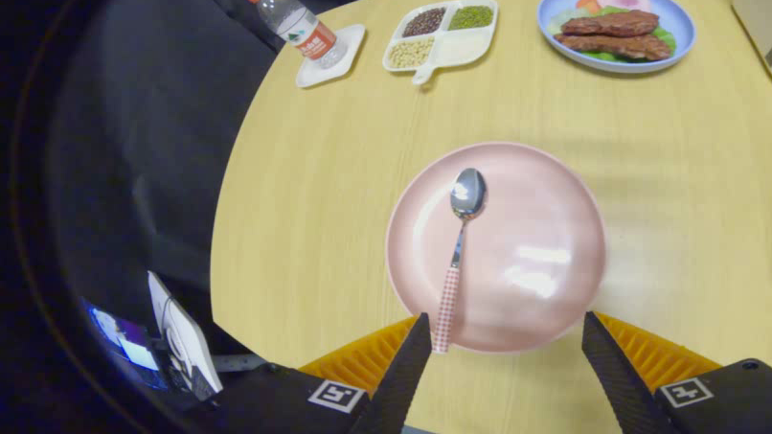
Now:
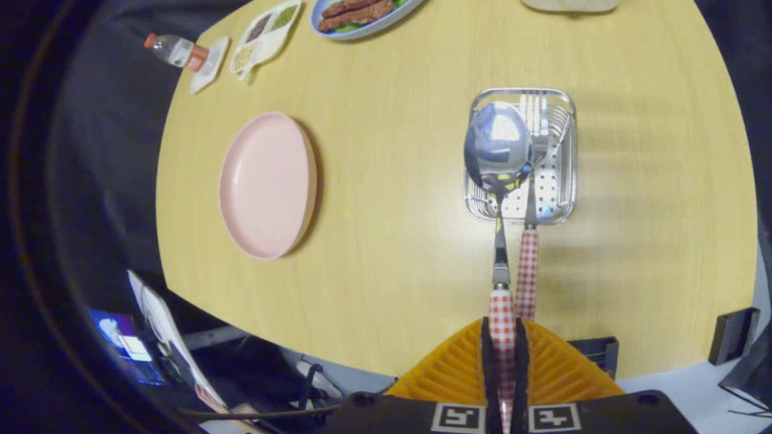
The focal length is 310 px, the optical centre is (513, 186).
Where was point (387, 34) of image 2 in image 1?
[657, 76]
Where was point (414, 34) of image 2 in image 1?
[686, 86]
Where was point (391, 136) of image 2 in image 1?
[693, 201]
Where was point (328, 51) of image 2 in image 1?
[570, 76]
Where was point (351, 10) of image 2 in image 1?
[609, 35]
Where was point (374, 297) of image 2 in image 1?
hidden
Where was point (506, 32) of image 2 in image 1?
[767, 105]
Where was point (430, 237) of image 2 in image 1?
[729, 309]
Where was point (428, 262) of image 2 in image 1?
[722, 335]
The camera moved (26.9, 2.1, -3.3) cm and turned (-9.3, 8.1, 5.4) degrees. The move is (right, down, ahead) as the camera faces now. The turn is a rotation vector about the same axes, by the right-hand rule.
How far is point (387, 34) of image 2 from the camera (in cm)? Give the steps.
Match in image 1: (657, 76)
Lens distortion: too large to triangulate
Depth ≈ 33.6 cm
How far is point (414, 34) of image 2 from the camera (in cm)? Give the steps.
Match in image 1: (686, 86)
Lens distortion: too large to triangulate
Depth ≈ 33.2 cm
